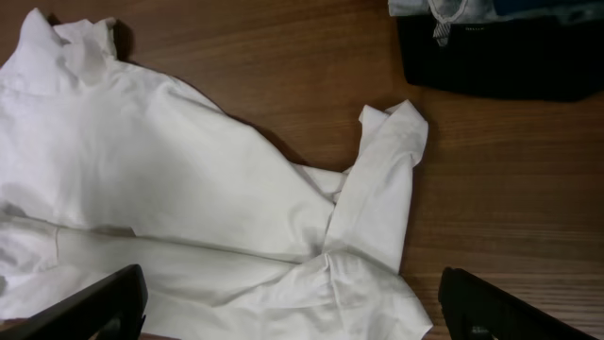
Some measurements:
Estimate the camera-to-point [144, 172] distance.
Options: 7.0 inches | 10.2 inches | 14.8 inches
14.8 inches
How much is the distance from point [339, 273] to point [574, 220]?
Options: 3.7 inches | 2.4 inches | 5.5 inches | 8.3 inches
8.3 inches
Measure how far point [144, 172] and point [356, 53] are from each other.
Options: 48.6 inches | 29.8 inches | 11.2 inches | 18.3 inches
11.2 inches
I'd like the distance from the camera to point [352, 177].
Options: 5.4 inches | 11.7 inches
11.7 inches
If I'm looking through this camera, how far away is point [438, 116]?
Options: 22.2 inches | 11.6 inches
11.6 inches
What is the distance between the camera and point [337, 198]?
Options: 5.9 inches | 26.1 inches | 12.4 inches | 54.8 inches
12.4 inches
